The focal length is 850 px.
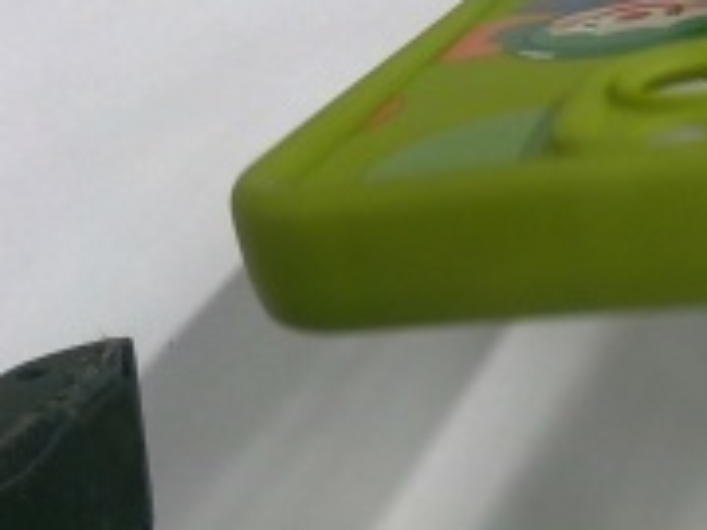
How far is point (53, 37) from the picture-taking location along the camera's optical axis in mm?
248

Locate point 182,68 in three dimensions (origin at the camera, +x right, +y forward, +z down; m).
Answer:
(-0.045, 0.243, -0.053)

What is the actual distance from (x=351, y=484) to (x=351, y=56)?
127mm

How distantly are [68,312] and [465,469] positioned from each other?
9.4 cm

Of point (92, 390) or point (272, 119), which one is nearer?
point (92, 390)

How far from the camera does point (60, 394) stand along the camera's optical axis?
79 mm

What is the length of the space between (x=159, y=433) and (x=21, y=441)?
0.366ft

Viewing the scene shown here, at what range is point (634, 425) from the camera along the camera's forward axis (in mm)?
182

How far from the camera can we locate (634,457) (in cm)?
17.7

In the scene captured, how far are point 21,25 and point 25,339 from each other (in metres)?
0.10

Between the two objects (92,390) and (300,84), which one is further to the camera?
(300,84)

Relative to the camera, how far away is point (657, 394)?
0.19 metres

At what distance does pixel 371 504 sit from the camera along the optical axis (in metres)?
0.17

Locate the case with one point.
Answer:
(638, 198)

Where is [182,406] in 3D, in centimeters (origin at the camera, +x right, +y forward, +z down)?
(-3.5, 18.5, 3.0)

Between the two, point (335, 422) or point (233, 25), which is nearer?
point (335, 422)

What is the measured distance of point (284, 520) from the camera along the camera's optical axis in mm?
170

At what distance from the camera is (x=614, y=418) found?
18.3 cm
